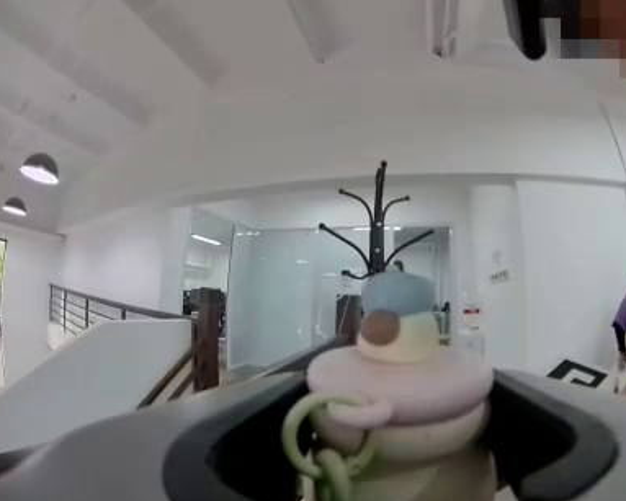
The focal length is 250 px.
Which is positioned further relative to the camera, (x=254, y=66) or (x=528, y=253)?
(x=254, y=66)

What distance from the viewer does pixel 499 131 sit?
4.621 feet

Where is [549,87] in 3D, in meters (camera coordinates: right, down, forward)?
(1.931, -1.517, 1.259)

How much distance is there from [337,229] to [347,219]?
0.227 meters

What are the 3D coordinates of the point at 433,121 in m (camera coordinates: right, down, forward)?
(0.891, -1.043, 1.645)

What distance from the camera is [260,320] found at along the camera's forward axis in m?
4.224

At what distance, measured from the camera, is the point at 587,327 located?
949 mm

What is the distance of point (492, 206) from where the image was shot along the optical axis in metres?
1.954

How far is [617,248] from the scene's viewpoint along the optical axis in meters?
0.907

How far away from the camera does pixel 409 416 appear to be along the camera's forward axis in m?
0.056

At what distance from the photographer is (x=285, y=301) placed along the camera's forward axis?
4.099 metres

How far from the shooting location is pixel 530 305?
46.04 inches

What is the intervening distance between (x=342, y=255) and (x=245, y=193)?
6.360ft

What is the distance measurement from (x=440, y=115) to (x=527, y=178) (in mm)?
853

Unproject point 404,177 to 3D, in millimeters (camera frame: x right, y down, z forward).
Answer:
(651, -554, 1683)

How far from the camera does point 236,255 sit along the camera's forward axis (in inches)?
167.42

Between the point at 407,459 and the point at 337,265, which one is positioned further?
the point at 337,265

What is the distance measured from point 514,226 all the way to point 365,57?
6.921 ft

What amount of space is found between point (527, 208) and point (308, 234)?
3273mm

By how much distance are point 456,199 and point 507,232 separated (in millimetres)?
1852

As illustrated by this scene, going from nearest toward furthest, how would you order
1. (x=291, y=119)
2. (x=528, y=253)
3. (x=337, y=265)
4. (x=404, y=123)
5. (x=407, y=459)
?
(x=407, y=459) < (x=528, y=253) < (x=404, y=123) < (x=291, y=119) < (x=337, y=265)

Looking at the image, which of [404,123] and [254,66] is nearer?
[404,123]

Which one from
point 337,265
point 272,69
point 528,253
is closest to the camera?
point 528,253
